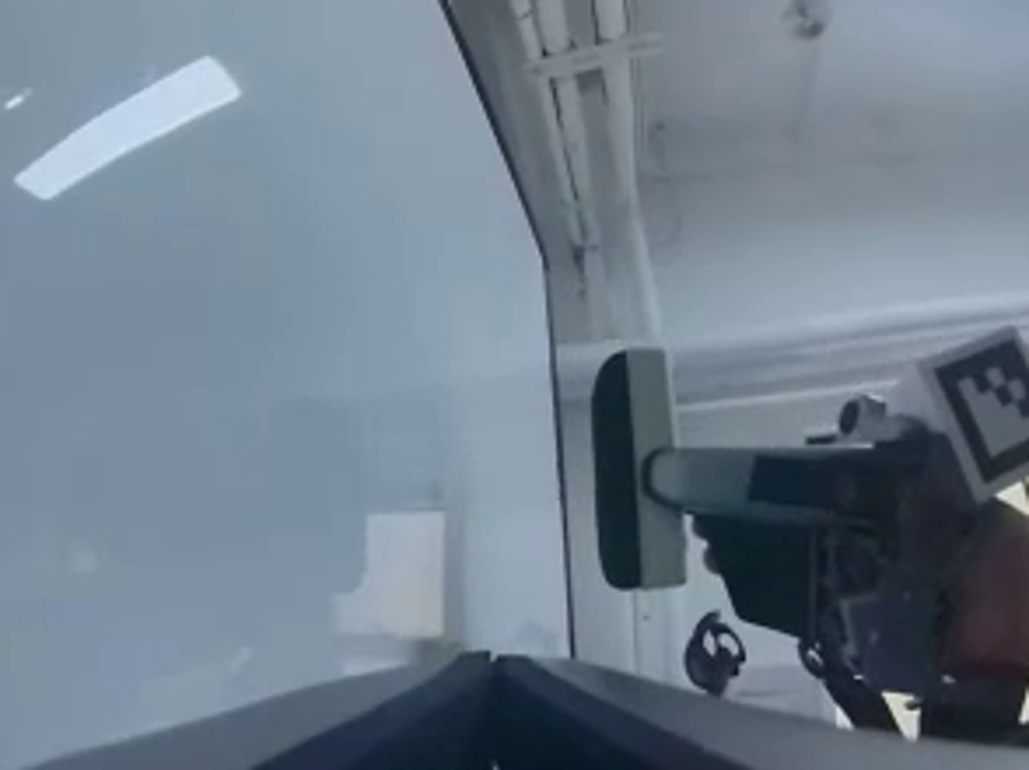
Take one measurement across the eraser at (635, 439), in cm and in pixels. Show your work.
Physical span ≈ 10.8 cm
Endpoints: (631, 348), (642, 589)
Span in pixels = √((642 − 631)² + (589 − 348)²) = 241 px
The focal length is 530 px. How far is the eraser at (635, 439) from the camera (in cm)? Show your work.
Distance from the camera = focal length × physical span ÷ span in pixels = 530 × 10.8 ÷ 241 = 23.8 cm
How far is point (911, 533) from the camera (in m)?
0.18
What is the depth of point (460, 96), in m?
0.38
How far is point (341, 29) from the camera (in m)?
0.20
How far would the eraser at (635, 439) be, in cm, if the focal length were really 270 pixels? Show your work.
Distance from the camera = focal length × physical span ÷ span in pixels = 270 × 10.8 ÷ 241 = 12.1 cm
